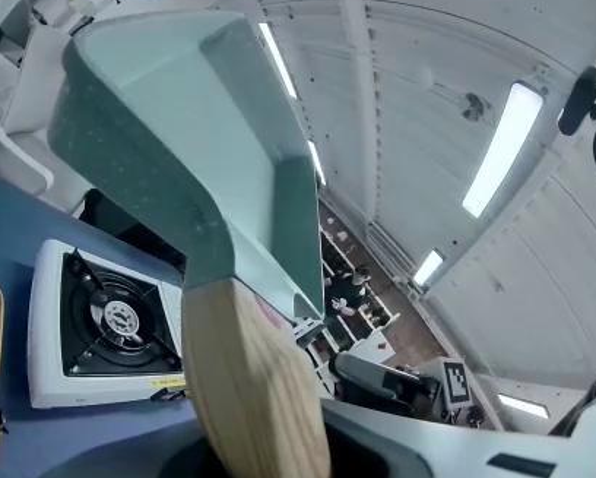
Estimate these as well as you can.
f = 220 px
[INFO] camera-nearest of the point at (x=414, y=353) and the point at (x=450, y=272): the point at (x=450, y=272)
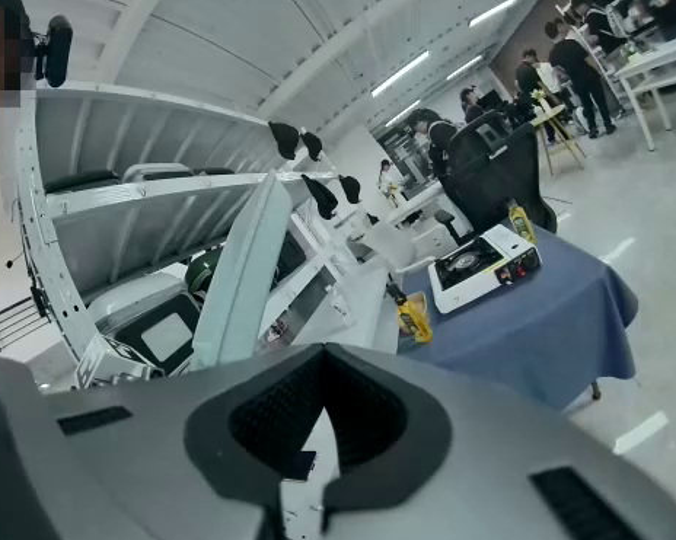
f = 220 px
[INFO] camera-nearest of the point at (x=130, y=255) and the point at (x=420, y=251): the point at (x=130, y=255)
